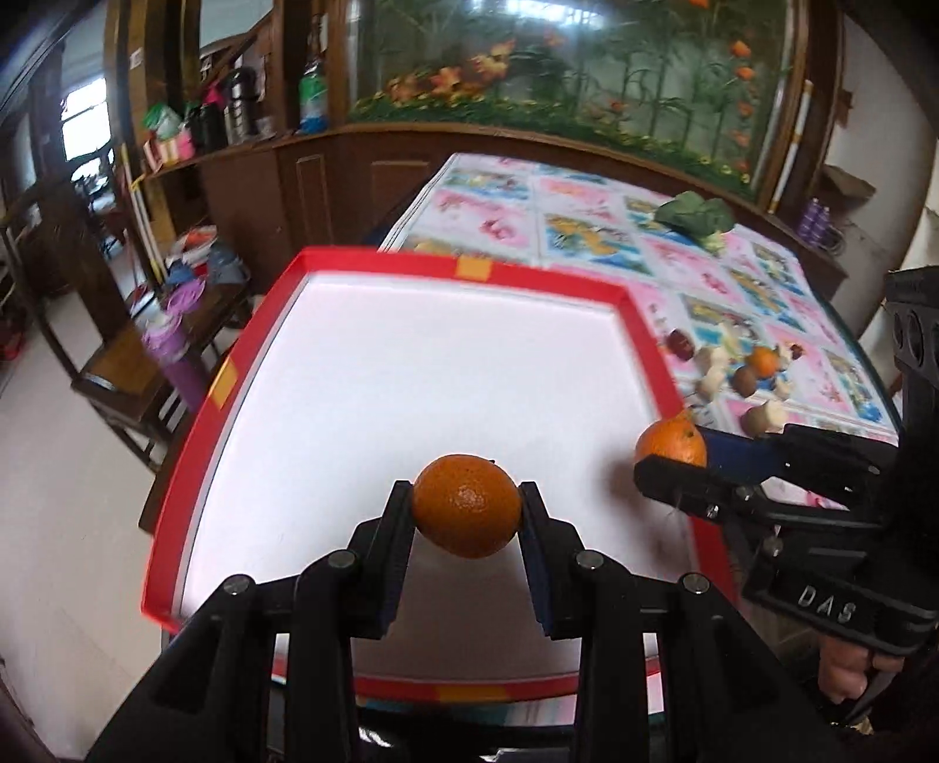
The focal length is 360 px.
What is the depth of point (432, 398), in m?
0.200
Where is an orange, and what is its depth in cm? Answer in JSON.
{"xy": [467, 505], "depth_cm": 9.8}
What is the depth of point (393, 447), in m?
0.177
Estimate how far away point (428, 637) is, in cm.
12.3
